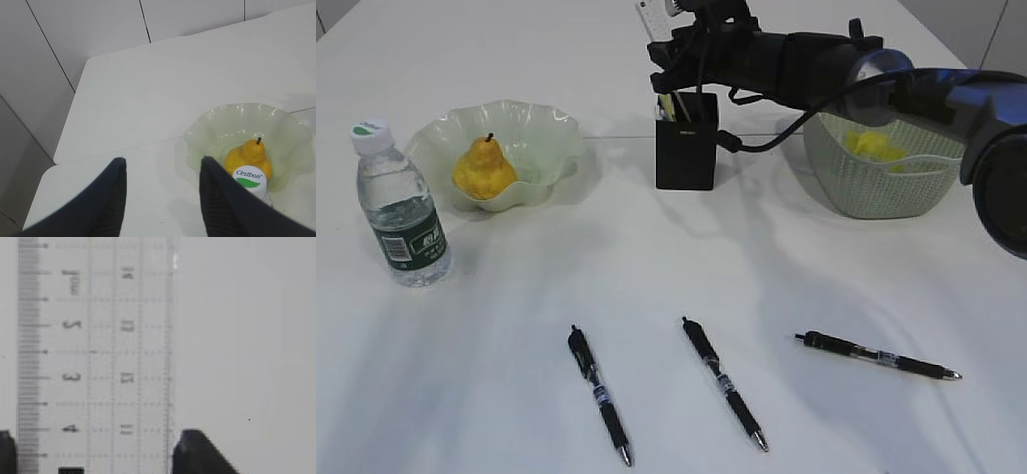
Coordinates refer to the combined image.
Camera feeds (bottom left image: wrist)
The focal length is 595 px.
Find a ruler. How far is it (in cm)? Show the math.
Location: (95, 298)
Endpoints: (17, 414), (170, 415)
Span in pixels = √((170 - 17)² + (415 - 414)²) = 153 px
Physical span ≈ 3.2 cm
Depth = focal length · physical span / span in pixels = 595 · 3.2 / 153 = 12.4 cm
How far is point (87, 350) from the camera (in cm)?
12.2
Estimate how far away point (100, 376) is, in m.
0.122
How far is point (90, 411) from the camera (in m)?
0.123
